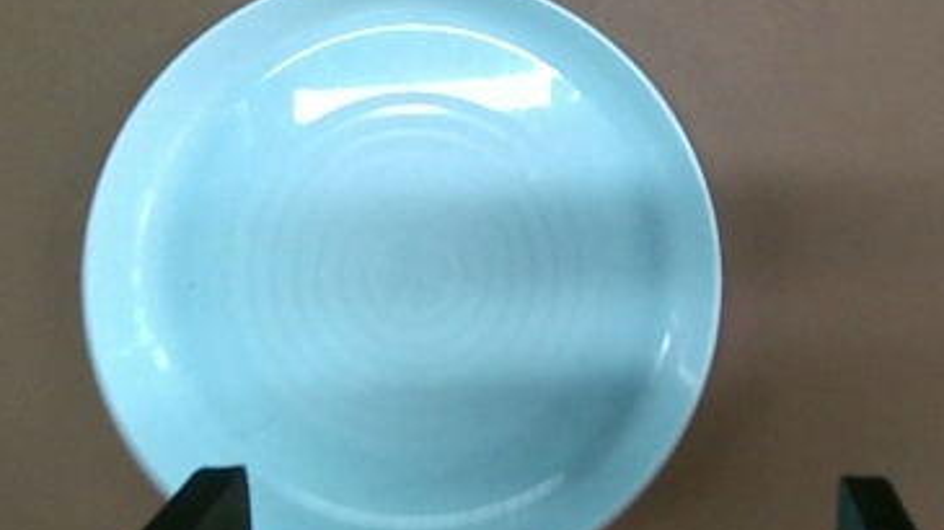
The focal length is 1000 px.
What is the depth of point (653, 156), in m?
0.297
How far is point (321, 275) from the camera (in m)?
0.302
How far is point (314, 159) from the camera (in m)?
0.300
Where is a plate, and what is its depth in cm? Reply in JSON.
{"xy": [402, 259], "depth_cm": 30.4}
